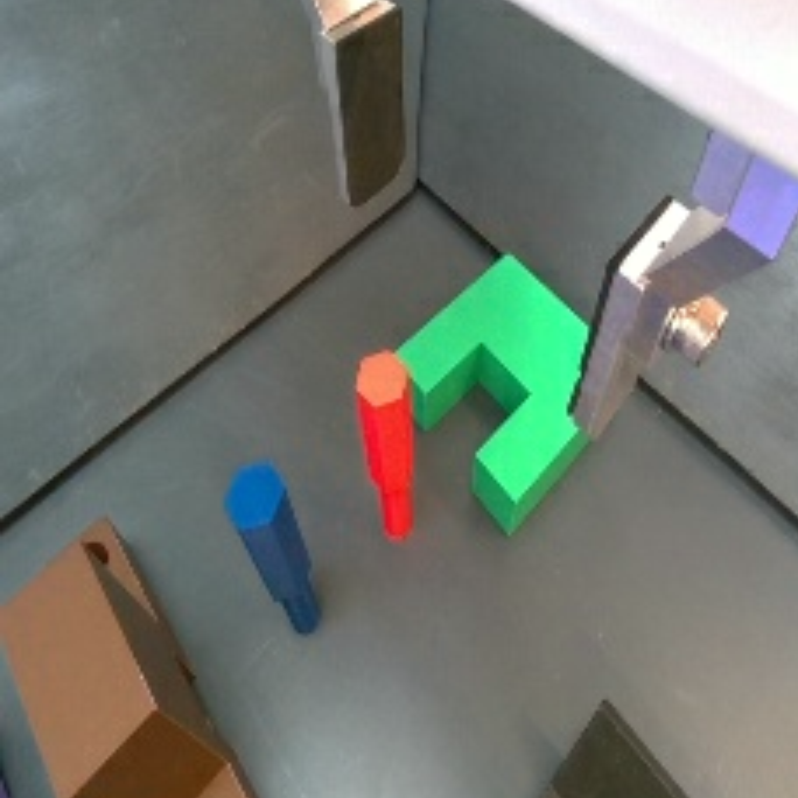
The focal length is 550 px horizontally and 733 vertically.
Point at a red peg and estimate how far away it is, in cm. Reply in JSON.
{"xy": [386, 442], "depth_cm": 23.8}
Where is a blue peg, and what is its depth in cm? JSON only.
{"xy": [274, 547], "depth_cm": 21.0}
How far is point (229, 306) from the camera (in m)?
0.36
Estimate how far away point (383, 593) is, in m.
0.29
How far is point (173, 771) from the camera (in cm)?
19.5
